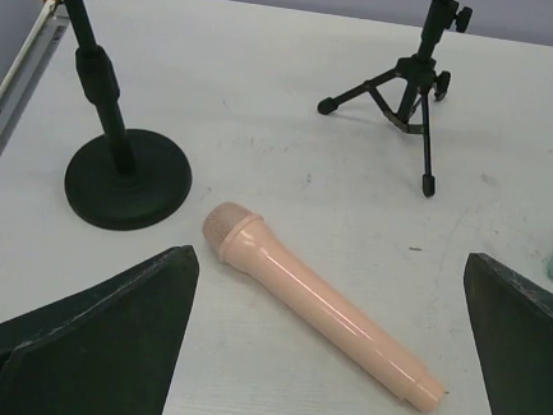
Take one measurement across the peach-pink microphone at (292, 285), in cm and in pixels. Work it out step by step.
Physical span ≈ 23.1 cm
Edge pixels: (212, 212), (431, 410)
Span in the image = √((431 − 212)² + (410 − 212)²) = 295 px
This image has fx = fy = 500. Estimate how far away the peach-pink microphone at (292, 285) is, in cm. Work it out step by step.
Depth = focal length × physical span ÷ span in the image = 500 × 23.1 ÷ 295 = 39.2 cm
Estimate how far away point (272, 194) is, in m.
0.484
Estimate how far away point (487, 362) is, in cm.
12.6
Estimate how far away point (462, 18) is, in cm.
42.8
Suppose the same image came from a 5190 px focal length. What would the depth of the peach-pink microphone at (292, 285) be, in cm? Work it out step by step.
Depth = focal length × physical span ÷ span in the image = 5190 × 23.1 ÷ 295 = 406.4 cm
